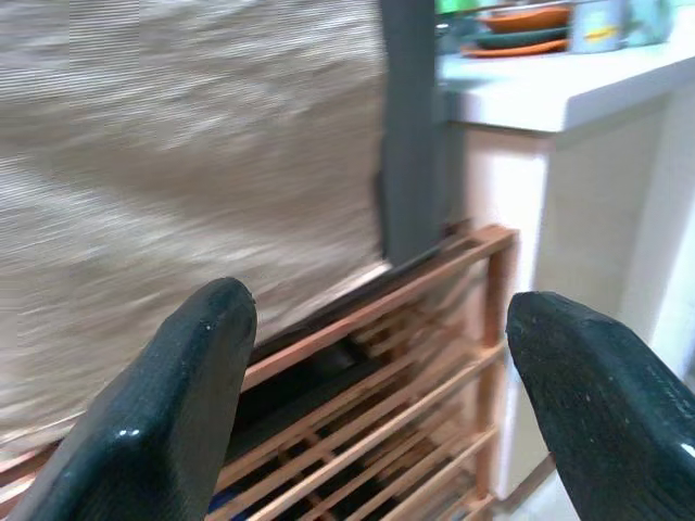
- pixel column 340, row 445 depth estimate: 555 mm
- pixel column 483, row 48 vs pixel column 462, row 326 nearer: pixel column 462, row 326
- farther item, pixel column 160, row 265 vs pixel column 484, row 195: pixel column 484, row 195
- sensor-to-pixel column 33, row 165 distance: 259 mm
- viewer distance to pixel column 178, row 91: 290 mm
